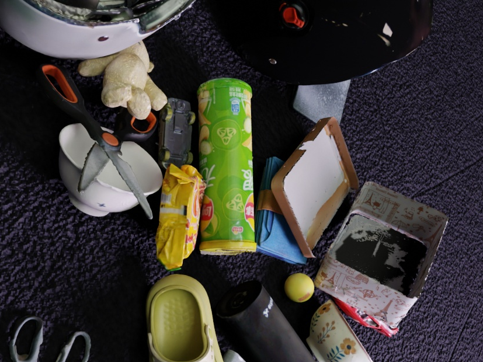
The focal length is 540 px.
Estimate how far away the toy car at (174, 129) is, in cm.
66.2
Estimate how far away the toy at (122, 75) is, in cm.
58.3
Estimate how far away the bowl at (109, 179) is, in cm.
57.6
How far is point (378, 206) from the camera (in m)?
0.692
